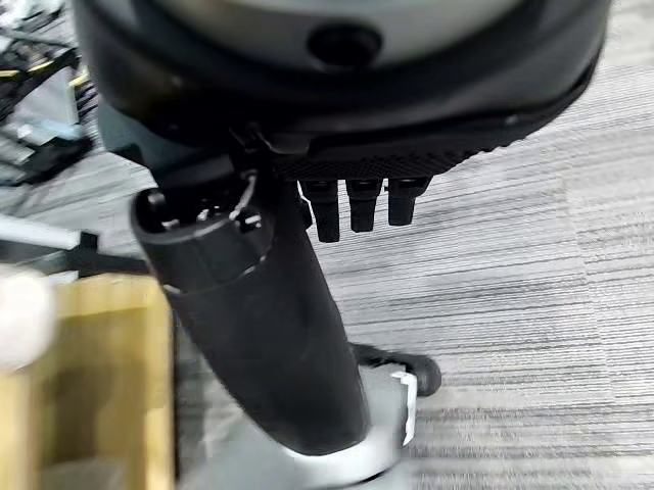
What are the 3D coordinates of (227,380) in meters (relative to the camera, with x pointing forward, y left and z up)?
(0.074, 0.024, -0.030)

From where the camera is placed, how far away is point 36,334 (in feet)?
0.750

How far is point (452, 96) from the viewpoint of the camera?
0.141 feet

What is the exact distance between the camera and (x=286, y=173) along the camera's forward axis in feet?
0.217

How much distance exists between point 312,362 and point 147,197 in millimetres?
54

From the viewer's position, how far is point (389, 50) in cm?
3.7

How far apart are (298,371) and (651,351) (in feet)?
1.719

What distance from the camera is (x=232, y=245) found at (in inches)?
2.36

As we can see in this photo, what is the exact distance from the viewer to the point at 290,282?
70 millimetres

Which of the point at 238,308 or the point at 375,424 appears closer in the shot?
the point at 238,308

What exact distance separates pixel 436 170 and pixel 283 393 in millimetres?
68

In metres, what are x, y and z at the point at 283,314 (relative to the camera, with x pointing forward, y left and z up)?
(0.070, 0.010, -0.014)

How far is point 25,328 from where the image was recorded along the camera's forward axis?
0.222m

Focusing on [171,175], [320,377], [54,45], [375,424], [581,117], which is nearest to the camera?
[171,175]

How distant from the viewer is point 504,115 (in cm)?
4.8

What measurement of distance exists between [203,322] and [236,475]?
210 mm

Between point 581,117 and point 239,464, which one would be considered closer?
point 239,464

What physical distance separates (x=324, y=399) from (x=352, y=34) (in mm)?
85

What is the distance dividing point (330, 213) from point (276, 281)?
98 millimetres

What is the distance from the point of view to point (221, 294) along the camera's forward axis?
63mm

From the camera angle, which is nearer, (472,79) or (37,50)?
(472,79)

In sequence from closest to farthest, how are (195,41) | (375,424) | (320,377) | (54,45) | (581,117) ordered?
(195,41) → (320,377) → (375,424) → (581,117) → (54,45)

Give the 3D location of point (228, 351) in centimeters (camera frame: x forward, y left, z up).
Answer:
(6.8, 2.2, -2.1)
